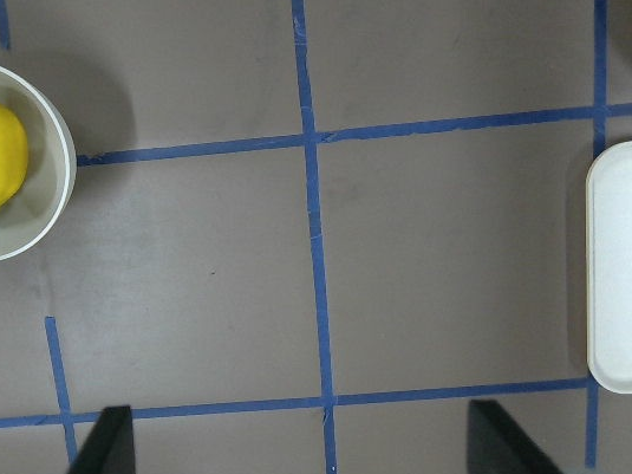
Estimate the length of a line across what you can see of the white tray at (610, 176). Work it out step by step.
True size ≈ 21.1 cm
Edges: (609, 149), (609, 389)
Size in the image = 389 − 149 = 240 px
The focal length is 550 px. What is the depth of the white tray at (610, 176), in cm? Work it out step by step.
Depth = focal length × true size ÷ size in the image = 550 × 21.1 ÷ 240 = 48.4 cm
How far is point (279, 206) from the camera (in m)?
0.470
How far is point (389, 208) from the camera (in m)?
0.467
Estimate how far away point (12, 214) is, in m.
0.482
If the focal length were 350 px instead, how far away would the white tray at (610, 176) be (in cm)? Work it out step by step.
Depth = focal length × true size ÷ size in the image = 350 × 21.1 ÷ 240 = 30.8 cm
